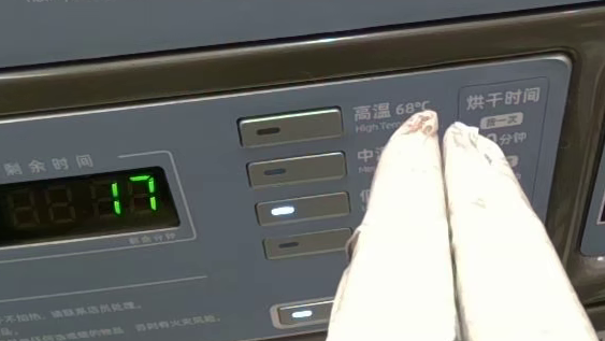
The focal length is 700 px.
How far is the control panel at (117,226) from me, looking through this camera (cm)?
Roughly 25.7 centimetres.
Distance of the spot at pixel (236,211) from the lens (cm)?
It's 25.5 centimetres away.
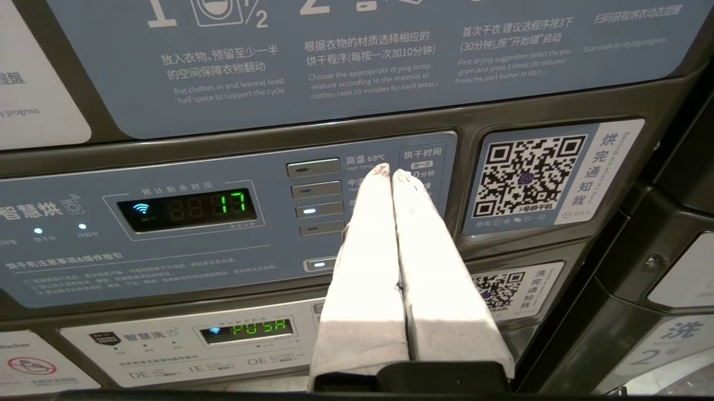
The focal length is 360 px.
How far is the green display at (187,209) from me, looking through this camera (cm)?
Roughly 24.1 centimetres.
Distance of the control panel at (223,223) from the lens (cm)?
It's 25.3 centimetres away.
